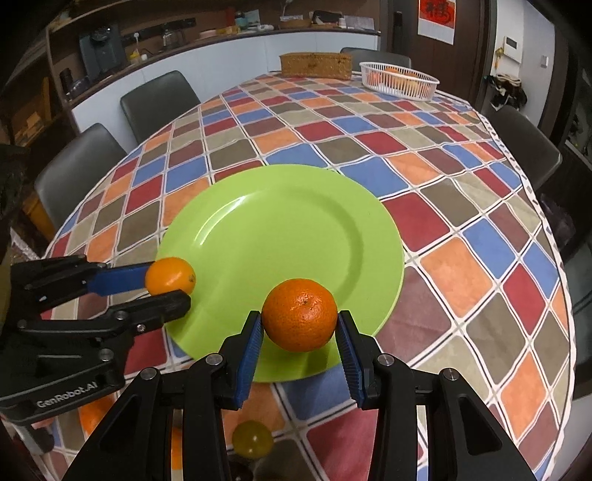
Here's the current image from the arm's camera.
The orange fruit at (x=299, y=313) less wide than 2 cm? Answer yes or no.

no

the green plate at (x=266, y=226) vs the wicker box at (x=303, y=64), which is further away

the wicker box

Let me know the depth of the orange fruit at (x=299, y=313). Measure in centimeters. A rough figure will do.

roughly 11 cm

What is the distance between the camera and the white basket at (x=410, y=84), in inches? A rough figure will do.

roughly 18 in

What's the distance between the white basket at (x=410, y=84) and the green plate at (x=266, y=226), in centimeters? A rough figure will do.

roughly 63 cm

